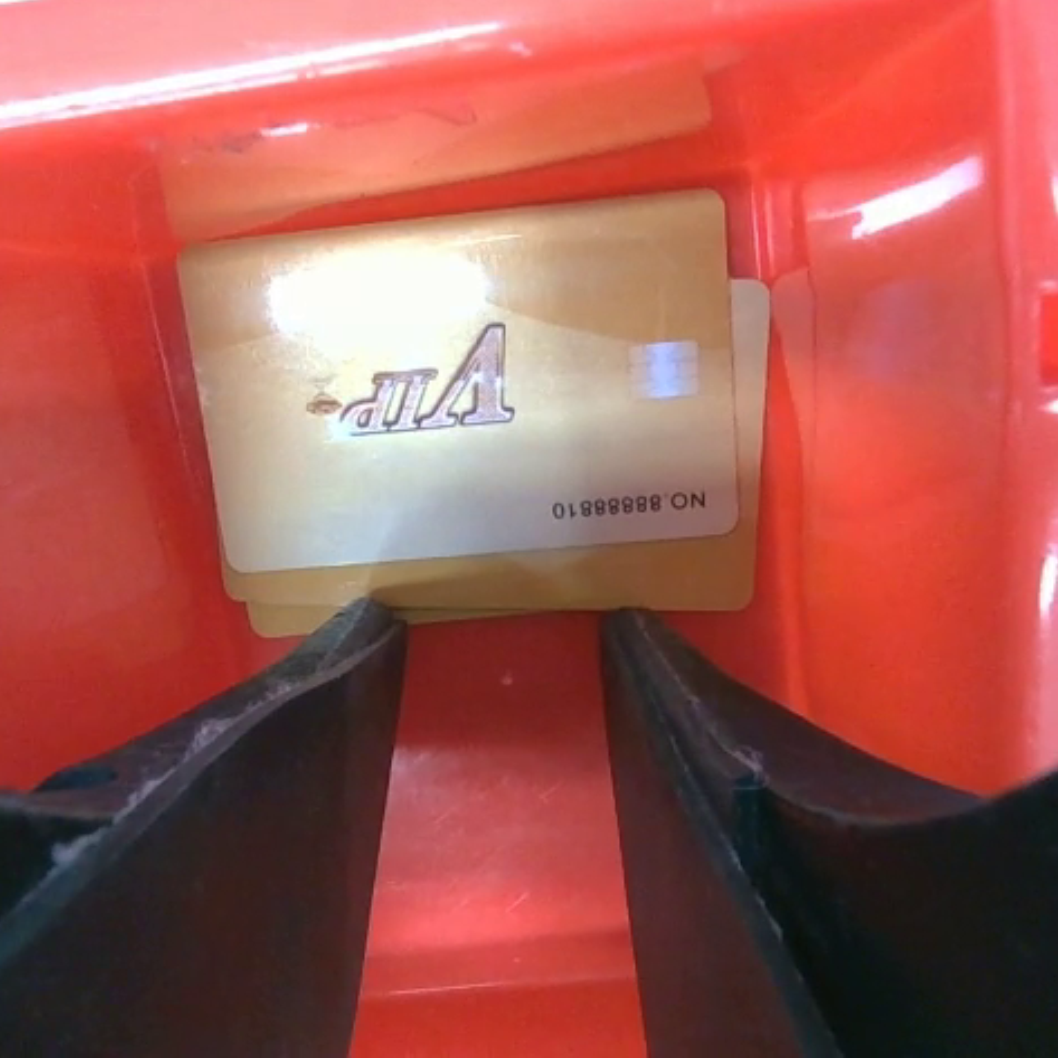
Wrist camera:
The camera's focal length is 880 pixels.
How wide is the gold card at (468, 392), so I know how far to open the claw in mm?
56 mm
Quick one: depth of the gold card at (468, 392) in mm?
134 mm
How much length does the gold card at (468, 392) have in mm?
81 mm
